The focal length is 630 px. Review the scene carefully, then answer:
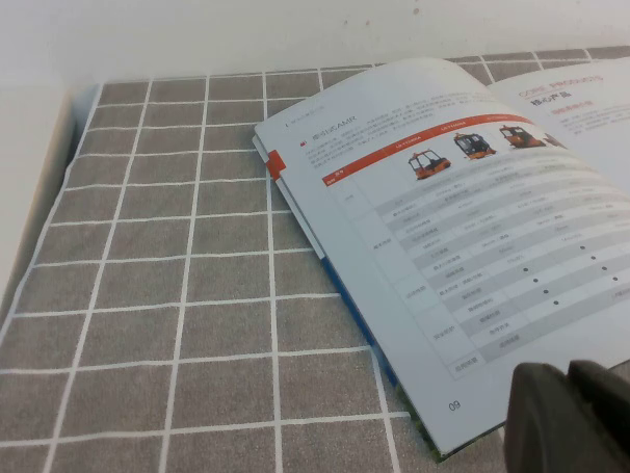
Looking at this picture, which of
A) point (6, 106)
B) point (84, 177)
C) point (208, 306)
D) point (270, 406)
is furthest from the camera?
point (6, 106)

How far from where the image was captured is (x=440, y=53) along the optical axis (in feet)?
1.914

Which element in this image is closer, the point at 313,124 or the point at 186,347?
the point at 186,347

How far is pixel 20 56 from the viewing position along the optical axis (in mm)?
537

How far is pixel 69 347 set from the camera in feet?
1.055

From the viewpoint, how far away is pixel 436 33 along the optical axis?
1.871 ft

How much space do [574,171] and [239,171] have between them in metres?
0.221

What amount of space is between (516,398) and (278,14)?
1.599 feet

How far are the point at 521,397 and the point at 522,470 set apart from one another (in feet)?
0.038

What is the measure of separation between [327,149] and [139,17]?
219mm

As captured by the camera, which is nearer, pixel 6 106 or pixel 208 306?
pixel 208 306

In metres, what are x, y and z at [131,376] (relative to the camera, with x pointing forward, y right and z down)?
(0.307, -0.090, 0.069)

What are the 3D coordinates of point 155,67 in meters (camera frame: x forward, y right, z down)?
(0.559, -0.141, -0.149)

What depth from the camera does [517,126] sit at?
16.62 inches

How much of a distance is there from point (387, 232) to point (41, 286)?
0.655 ft

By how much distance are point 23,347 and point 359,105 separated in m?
0.272

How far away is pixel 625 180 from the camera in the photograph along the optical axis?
42.2cm

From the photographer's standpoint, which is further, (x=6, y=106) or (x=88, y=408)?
(x=6, y=106)

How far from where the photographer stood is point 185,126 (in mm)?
500

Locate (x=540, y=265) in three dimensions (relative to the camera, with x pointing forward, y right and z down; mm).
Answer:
(327, 116, 15)

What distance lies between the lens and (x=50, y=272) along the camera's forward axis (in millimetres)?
367

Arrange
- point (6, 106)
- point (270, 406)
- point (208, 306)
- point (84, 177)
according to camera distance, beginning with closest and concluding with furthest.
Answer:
1. point (270, 406)
2. point (208, 306)
3. point (84, 177)
4. point (6, 106)

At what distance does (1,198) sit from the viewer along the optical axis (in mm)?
427
